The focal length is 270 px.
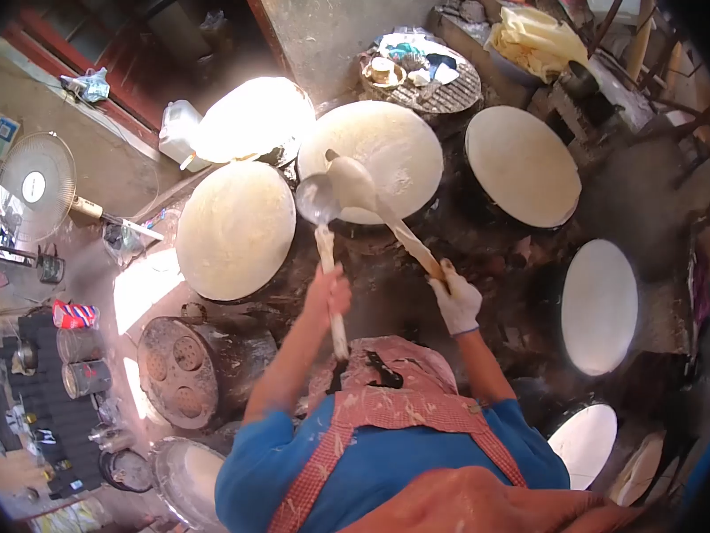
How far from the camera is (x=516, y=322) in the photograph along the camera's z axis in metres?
0.861

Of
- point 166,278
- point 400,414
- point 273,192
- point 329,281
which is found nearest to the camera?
point 400,414

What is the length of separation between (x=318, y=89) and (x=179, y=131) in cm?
85.6

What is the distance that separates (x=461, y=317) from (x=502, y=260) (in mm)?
821

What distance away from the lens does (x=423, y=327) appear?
1320 mm

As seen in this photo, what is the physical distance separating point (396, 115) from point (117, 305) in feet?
7.965

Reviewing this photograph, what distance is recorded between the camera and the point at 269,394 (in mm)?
384

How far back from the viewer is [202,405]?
641 mm

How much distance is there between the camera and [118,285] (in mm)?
1622

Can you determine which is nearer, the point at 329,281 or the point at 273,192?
the point at 329,281

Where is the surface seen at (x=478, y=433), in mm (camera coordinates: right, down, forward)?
(147, 193, 251)

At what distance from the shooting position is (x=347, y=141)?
2.196 feet

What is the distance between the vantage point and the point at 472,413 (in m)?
0.295

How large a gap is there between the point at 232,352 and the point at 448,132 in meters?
1.194

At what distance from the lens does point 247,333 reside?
0.937 meters

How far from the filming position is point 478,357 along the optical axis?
455 mm

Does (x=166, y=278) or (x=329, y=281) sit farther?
(x=166, y=278)

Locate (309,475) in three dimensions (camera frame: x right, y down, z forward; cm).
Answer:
(-3.9, 19.0, 19.2)

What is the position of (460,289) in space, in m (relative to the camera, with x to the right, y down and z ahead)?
(0.202, 0.043, 0.493)

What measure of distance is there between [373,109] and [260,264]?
1.721 feet

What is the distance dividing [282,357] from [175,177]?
180.6 cm

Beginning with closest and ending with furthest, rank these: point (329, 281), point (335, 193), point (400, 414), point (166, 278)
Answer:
point (400, 414), point (329, 281), point (335, 193), point (166, 278)

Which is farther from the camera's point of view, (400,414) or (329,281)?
(329,281)
